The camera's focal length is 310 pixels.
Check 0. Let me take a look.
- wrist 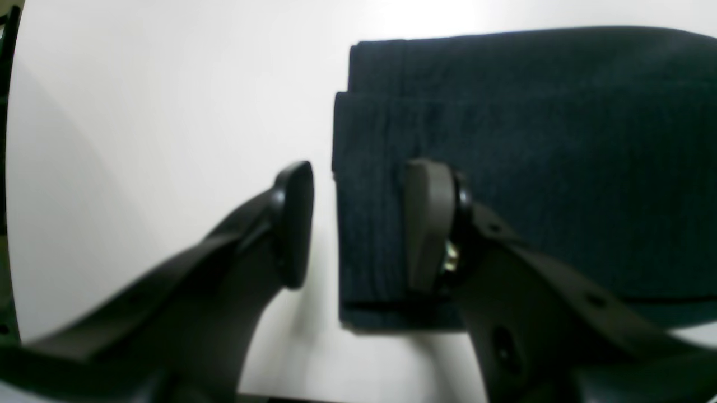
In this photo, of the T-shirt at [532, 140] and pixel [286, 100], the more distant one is pixel [286, 100].
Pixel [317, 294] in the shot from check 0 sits 15 centimetres from the camera.
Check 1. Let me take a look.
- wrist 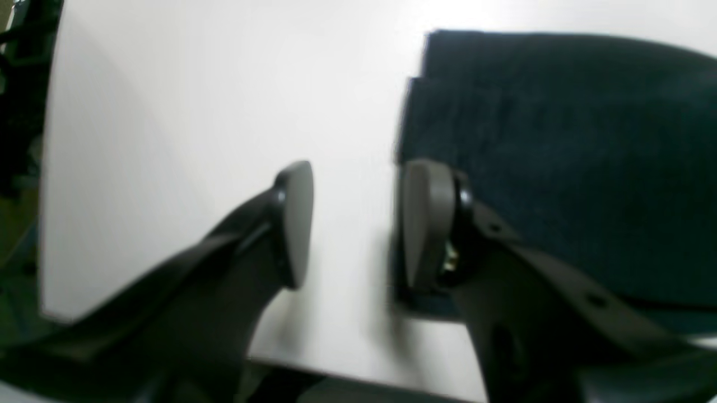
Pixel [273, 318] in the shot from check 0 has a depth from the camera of 16 centimetres.
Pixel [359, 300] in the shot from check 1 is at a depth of 16 centimetres.
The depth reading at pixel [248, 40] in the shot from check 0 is 16 centimetres.
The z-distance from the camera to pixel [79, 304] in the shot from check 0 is 18 centimetres.
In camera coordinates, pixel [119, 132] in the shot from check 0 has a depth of 17 centimetres.
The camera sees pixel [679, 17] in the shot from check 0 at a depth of 12 centimetres.
